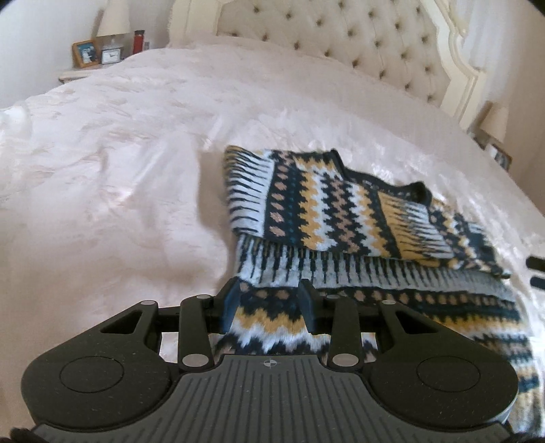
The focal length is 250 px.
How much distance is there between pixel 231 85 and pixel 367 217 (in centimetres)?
44.8

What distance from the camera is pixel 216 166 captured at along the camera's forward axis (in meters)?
0.26

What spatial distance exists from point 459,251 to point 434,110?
99.0cm

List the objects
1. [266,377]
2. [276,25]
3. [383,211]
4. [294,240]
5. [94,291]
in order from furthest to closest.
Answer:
[276,25], [383,211], [294,240], [94,291], [266,377]

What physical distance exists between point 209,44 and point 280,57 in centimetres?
30.2

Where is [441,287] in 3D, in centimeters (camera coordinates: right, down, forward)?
(17.3, 5.9, 21.1)

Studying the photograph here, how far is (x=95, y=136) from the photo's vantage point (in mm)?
261

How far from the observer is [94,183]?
0.657 ft

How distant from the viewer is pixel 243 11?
869 millimetres

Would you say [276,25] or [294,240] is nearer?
[294,240]

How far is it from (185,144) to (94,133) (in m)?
0.14

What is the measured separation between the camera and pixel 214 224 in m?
0.20

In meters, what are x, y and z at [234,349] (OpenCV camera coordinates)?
(-0.020, 0.069, 0.134)

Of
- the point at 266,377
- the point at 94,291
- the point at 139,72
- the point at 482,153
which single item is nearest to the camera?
the point at 266,377

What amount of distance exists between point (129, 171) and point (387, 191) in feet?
1.06

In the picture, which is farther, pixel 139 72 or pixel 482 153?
pixel 482 153

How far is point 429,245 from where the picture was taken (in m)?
0.25

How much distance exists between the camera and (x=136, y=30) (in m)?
0.88

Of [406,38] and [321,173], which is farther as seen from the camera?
[406,38]

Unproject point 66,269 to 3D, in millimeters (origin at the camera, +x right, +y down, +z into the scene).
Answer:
(-143, 28, 138)

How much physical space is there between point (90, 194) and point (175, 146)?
0.12 metres

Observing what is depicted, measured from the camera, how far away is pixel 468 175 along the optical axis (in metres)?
0.53

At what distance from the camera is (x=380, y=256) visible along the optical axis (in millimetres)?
224
